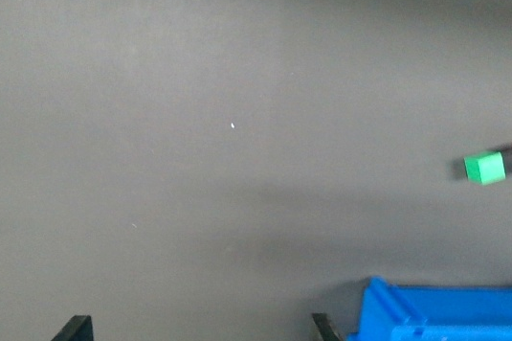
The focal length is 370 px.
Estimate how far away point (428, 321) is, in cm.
50.2
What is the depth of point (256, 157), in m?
0.577
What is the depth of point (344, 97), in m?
0.555
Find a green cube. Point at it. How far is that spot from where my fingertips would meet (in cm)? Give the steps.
Where the fingertips would meet: at (202, 338), depth ~ 16.4 cm
Green cube: at (483, 166), depth ~ 55.2 cm
Forward = object depth - fingertip depth = 55.2 - 16.4 = 38.8 cm
Right of the fingertips ~ 39.8 cm
Down from the fingertips ~ -11.1 cm
Straight-line distance = sqrt(forward**2 + right**2 + down**2) = sqrt(38.8**2 + 39.8**2 + (-11.1)**2) = 56.7 cm
